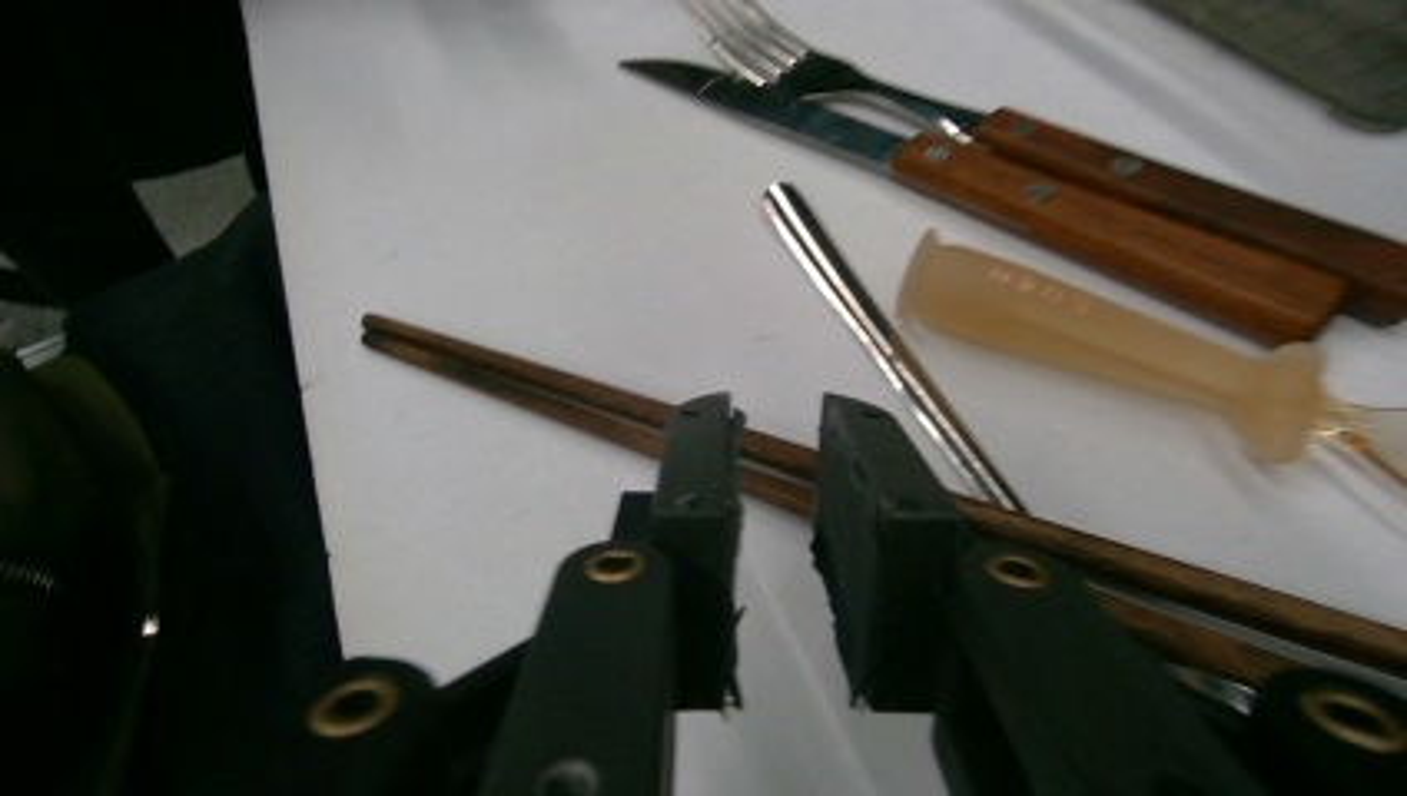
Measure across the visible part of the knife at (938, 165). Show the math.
Real size ≈ 18.1 cm
Opposite edges: (683, 63), (1327, 320)
Size in pixels = √((1327 - 683)² + (320 - 63)²) = 693 px
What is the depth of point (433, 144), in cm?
23.0
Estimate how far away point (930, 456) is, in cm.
14.4
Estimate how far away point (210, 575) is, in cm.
23.0
